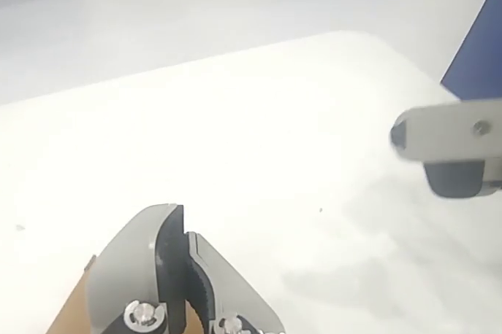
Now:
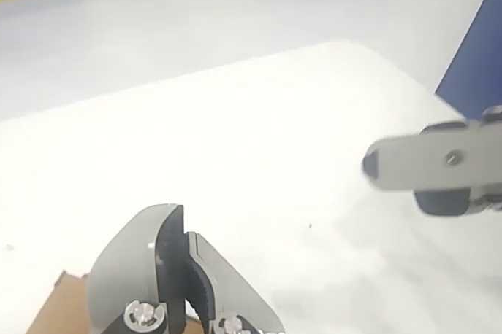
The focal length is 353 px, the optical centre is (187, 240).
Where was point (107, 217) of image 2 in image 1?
[117, 199]
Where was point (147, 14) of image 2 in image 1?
[146, 6]
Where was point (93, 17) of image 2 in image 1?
[92, 7]
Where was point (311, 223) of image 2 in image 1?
[321, 207]
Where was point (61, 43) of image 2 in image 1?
[60, 33]
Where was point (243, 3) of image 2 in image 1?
out of view
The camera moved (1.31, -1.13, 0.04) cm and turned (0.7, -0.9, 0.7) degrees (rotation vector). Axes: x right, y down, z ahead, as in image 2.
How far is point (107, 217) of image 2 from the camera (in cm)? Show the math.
Same point in image 1: (117, 199)
Lens distortion: small
Without the rotation = (117, 199) rotated by (-0.7, 0.9, -0.7) degrees = (122, 204)
Disparity in x = 122 - 107 = 15 px
Pixels from centre = 122 - 187 = -65 px
Depth = (focal length × move right - pixels from centre × move ahead) / disparity = (353 × 1.31 - (-65) × 0.04) / 15 = (462.43 - (-2.6)) / 15 = 465.03 / 15 = 31.0 cm
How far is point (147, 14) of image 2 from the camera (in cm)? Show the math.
Same point in image 1: (146, 6)
Lens distortion: too large to triangulate
Depth ≈ 202.1 cm
